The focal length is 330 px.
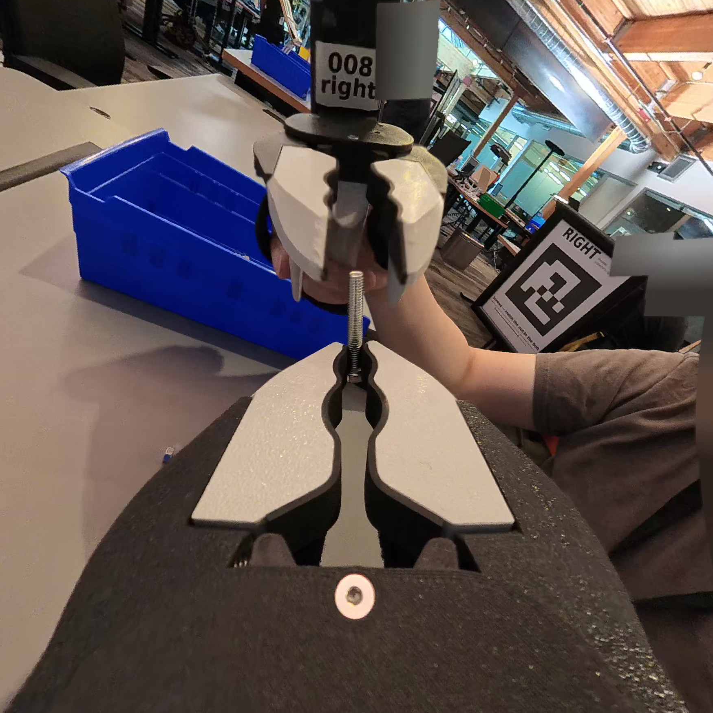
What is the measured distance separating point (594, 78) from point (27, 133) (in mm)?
6685

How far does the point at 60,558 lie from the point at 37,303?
0.699 feet

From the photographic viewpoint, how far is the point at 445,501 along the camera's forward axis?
0.219ft

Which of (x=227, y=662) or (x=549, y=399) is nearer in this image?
(x=227, y=662)

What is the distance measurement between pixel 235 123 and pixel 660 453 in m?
1.354

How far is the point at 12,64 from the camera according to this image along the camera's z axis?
784mm

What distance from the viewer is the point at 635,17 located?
172.11 inches

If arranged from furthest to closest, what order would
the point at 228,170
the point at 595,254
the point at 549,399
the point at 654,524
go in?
the point at 595,254 > the point at 228,170 > the point at 549,399 > the point at 654,524

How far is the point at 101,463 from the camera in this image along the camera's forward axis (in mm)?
224

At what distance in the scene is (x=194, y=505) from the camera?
0.213 ft

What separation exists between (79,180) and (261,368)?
0.218 metres

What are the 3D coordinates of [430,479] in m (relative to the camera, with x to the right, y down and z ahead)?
(0.017, 0.027, 0.071)

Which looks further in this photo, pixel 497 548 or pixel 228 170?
pixel 228 170

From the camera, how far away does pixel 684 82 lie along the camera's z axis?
4.521m

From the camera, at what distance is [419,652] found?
4.3 cm

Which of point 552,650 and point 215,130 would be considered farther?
point 215,130

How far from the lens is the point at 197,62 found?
4553 mm

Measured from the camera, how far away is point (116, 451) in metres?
0.233

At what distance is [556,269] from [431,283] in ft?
8.851

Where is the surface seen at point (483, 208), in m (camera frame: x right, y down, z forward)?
(1.618, -1.871, 4.225)

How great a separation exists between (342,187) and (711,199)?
716.3cm

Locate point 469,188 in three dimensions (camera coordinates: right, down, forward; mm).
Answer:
(1608, -2378, 4740)

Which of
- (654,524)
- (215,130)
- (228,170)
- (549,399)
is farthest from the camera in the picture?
(215,130)
